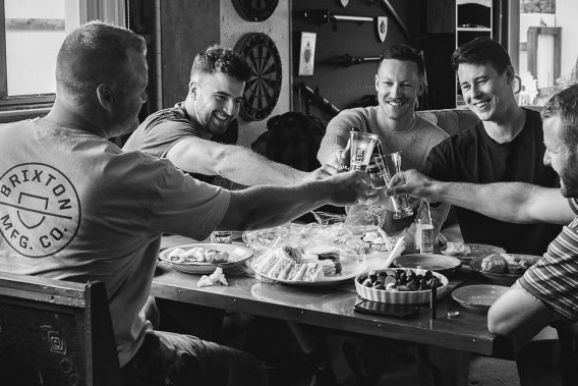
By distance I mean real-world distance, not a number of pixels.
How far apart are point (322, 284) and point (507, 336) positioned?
25.3 inches

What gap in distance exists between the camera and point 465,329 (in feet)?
7.25

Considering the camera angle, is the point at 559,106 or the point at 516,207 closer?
the point at 559,106

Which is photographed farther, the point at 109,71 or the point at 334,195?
the point at 334,195

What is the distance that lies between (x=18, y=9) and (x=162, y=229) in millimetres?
2830

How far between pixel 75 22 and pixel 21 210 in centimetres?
283

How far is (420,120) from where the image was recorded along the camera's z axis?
412 centimetres

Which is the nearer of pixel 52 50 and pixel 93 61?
pixel 93 61

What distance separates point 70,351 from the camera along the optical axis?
193cm

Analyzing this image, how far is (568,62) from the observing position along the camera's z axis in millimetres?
11194

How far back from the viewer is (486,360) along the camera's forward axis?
4292 mm

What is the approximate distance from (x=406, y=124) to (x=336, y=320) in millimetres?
1852

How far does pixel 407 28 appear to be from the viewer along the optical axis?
866 cm

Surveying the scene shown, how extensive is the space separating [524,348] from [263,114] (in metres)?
3.78

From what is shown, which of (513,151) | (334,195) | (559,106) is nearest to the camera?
(559,106)

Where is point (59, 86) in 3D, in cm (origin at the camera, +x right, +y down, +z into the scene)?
(-56, -26, 221)

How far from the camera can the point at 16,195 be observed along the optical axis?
2147mm

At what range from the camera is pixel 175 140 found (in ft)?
11.4

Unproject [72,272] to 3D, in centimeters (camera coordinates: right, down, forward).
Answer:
(-51, 19, 215)

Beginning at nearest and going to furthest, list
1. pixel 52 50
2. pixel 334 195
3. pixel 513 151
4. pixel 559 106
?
pixel 559 106, pixel 334 195, pixel 513 151, pixel 52 50

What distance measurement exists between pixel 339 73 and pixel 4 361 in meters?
5.49

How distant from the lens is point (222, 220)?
2.31m

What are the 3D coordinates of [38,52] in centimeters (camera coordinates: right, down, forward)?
(-132, -74, 476)
